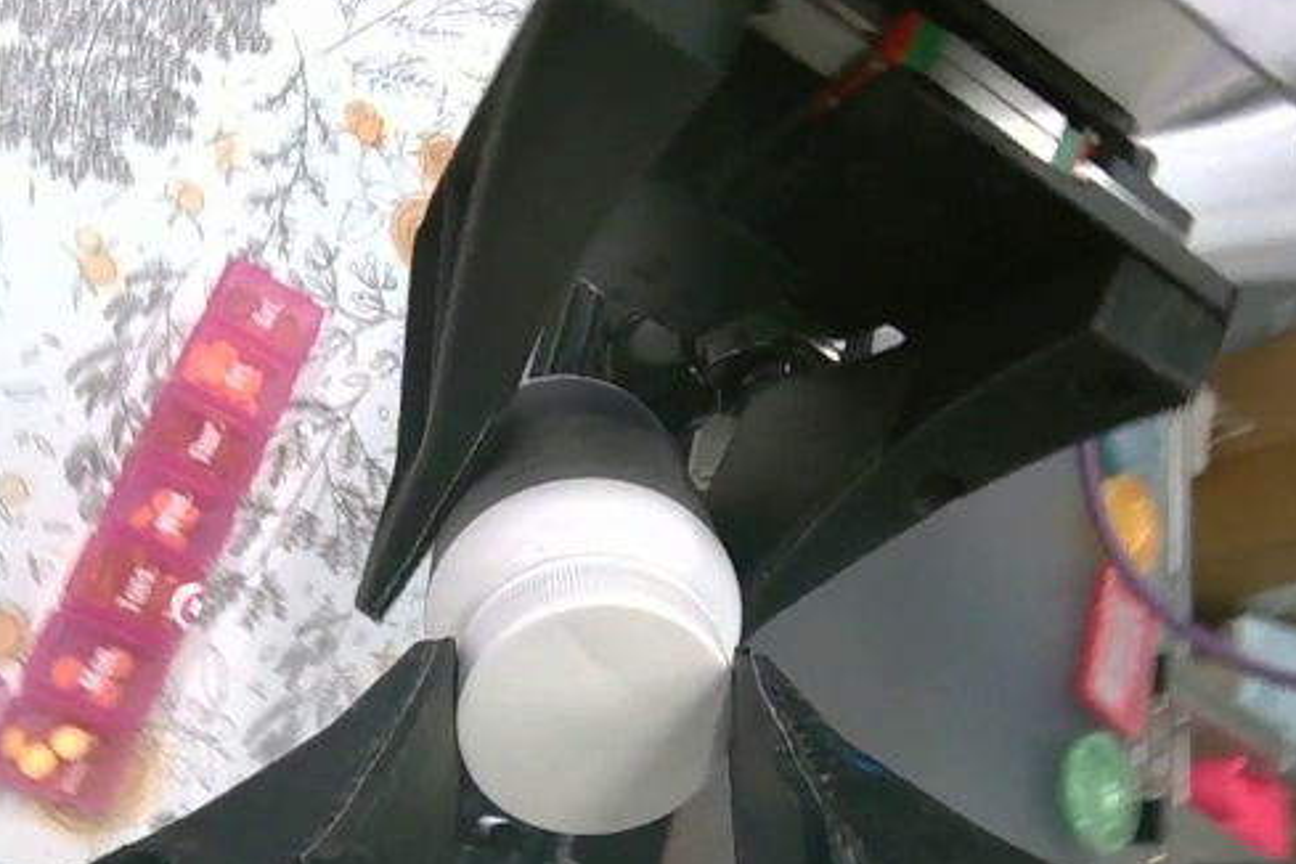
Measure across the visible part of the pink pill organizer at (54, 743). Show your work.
Actual size ≈ 19.8 cm
Edges: (3, 784), (261, 268)
Apparent size = √((261 - 3)² + (784 - 268)²) = 577 px
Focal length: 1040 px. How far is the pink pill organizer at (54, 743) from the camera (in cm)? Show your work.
Distance = focal length · actual size / apparent size = 1040 · 19.8 / 577 = 35.7 cm
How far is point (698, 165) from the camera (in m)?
0.159
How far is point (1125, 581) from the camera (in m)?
0.703
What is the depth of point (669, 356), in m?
0.468
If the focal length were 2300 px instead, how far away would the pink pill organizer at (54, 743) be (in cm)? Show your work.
Distance = focal length · actual size / apparent size = 2300 · 19.8 / 577 = 78.9 cm
